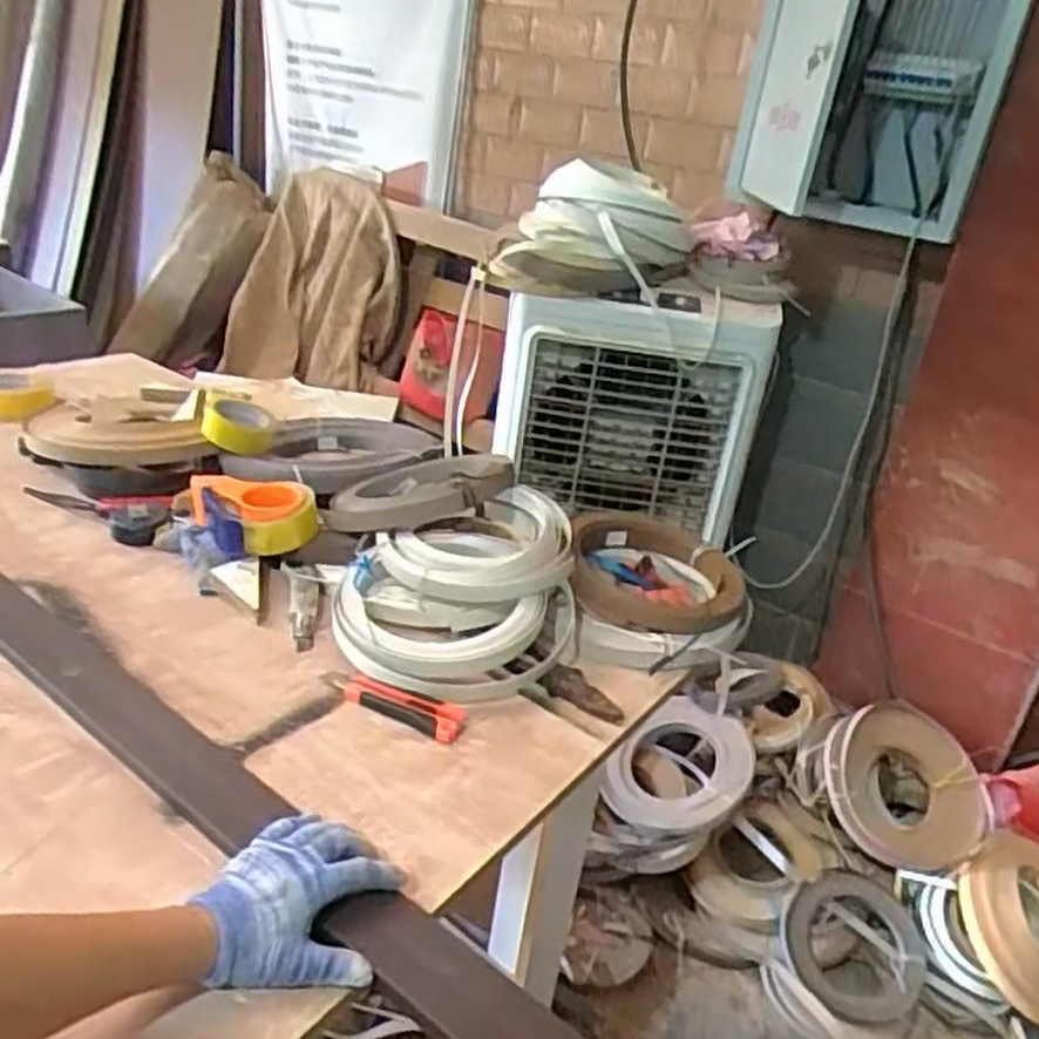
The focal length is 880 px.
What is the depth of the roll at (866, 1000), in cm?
150.9
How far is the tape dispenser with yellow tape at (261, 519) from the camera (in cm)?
105.4
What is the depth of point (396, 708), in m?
0.799
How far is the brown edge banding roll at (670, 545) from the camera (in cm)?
102.8
